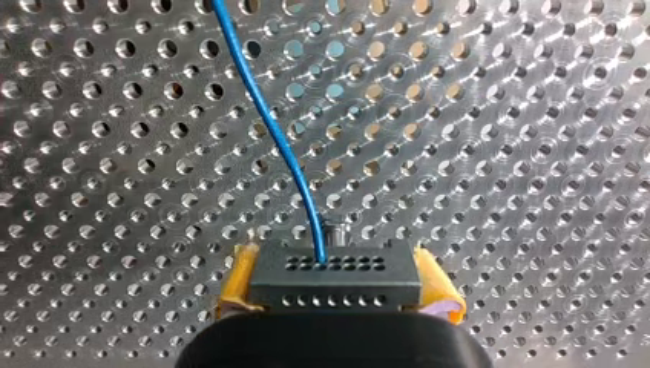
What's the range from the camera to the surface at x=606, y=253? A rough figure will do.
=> I'd estimate 27 centimeters.
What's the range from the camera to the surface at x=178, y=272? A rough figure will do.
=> I'd estimate 28 centimeters.
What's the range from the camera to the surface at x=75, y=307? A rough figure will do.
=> I'd estimate 29 centimeters.
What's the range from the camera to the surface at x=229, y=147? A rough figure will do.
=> I'd estimate 24 centimeters.
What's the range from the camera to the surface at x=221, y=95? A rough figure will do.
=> I'd estimate 24 centimeters.
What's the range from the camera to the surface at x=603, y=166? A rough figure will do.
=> I'd estimate 25 centimeters.
